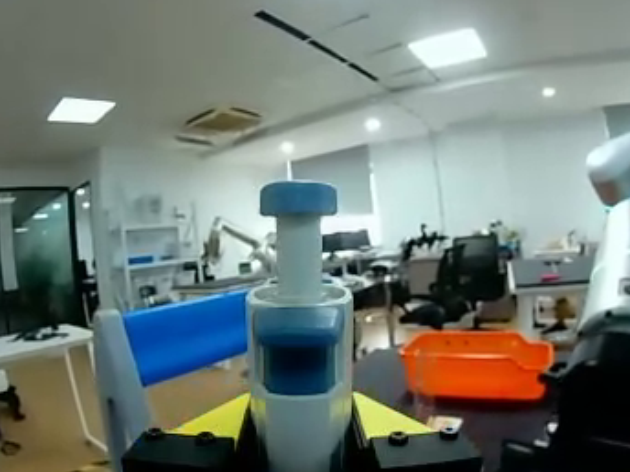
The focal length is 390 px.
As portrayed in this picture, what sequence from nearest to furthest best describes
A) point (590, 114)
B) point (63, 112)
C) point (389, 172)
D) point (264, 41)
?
point (264, 41), point (63, 112), point (590, 114), point (389, 172)

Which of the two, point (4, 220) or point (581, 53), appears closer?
point (581, 53)

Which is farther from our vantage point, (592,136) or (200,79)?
(592,136)

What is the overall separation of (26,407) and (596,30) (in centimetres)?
568.3

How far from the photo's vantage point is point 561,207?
14.608 feet

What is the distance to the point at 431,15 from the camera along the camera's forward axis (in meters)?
2.501

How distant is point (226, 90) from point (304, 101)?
3.198ft

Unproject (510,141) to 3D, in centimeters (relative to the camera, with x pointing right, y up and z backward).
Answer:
(269.9, 132.0, -479.9)

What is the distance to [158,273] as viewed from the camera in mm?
4730

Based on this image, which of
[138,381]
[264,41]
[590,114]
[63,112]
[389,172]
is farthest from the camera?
[389,172]

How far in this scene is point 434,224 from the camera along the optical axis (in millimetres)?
5453

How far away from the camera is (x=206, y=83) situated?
335.3 cm

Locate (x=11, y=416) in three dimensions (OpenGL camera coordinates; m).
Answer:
(-2.252, -1.327, -2.006)

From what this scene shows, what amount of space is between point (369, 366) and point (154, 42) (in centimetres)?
273.0

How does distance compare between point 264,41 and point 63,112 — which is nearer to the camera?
point 264,41

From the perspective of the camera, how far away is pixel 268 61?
10.245 ft

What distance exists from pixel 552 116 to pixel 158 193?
18.289ft

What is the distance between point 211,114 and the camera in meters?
4.174

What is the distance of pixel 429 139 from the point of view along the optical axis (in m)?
5.442

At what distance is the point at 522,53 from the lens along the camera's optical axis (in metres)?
3.056

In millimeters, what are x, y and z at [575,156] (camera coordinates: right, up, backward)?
(3510, 1102, -4304)

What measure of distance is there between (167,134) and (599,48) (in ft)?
16.749

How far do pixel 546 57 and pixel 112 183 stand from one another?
5.322 m
